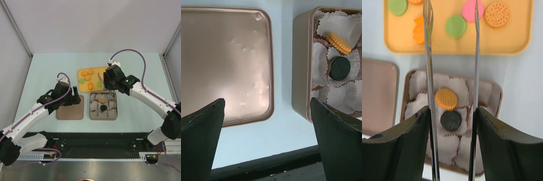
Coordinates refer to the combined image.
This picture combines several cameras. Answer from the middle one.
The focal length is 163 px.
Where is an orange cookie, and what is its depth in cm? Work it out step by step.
Location: (338, 43)
Endpoints: (328, 35), (349, 52)
Size in the image = √((349 − 328)² + (52 − 35)²) = 27 px
Actual size ≈ 4.7 cm
Distance = focal length × actual size / size in the image = 163 × 4.7 / 27 = 28.4 cm
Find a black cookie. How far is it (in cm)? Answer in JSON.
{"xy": [340, 68], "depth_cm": 30.8}
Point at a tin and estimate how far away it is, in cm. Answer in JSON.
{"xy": [301, 64], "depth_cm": 26.2}
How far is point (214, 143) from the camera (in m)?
0.120
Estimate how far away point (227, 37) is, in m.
0.248
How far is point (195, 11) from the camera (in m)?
0.228
